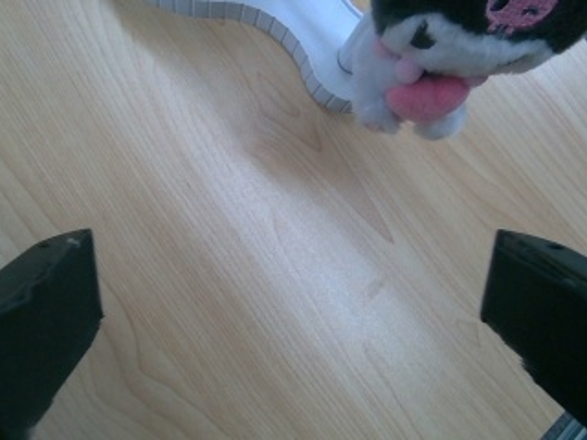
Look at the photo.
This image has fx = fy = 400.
Checking: how far is the plush toy at <455, 55> from my camera right now, in inches? Leave out the unit.
=> 5.2
I'd like the distance from the camera to point <371, 208>. In inches, please. Leave out the unit.
=> 10.0
Which is the more distant of point <503, 140> and point <323, 389>?
=> point <503, 140>
